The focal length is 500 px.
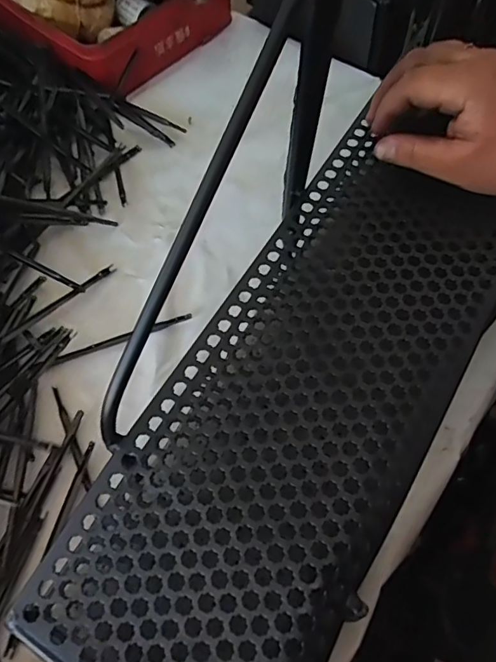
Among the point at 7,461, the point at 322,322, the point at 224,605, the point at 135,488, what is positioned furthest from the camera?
the point at 7,461

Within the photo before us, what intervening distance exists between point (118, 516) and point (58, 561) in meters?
0.04

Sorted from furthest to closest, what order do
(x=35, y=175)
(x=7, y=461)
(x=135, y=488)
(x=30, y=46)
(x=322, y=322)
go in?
1. (x=30, y=46)
2. (x=35, y=175)
3. (x=7, y=461)
4. (x=322, y=322)
5. (x=135, y=488)

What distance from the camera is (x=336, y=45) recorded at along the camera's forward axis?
568 millimetres

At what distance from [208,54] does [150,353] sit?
0.34 meters

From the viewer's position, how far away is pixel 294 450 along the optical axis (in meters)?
0.26

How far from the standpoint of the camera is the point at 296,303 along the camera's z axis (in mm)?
300

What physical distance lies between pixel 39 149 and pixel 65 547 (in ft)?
1.13

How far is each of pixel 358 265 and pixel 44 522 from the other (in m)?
0.26

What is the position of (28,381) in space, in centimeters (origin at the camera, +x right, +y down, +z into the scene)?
(-15.7, 3.7, 35.4)

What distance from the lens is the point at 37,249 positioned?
16.43 inches

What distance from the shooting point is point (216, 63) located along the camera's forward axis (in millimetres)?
528

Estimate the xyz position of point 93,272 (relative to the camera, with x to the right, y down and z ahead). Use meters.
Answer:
(-0.127, -0.047, 0.410)

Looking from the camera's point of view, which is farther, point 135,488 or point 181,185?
point 181,185

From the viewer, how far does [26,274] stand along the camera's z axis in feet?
1.31

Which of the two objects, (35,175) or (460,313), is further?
(35,175)

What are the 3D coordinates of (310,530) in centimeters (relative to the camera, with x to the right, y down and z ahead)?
(3.0, 9.7, 23.9)

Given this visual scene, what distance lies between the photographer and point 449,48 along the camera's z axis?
12.42 inches

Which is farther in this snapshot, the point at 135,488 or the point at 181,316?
the point at 181,316

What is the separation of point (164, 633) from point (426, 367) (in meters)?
0.19

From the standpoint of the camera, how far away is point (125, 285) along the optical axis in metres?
0.41

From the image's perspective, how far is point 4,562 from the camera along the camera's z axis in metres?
0.29

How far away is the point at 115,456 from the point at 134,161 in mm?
306
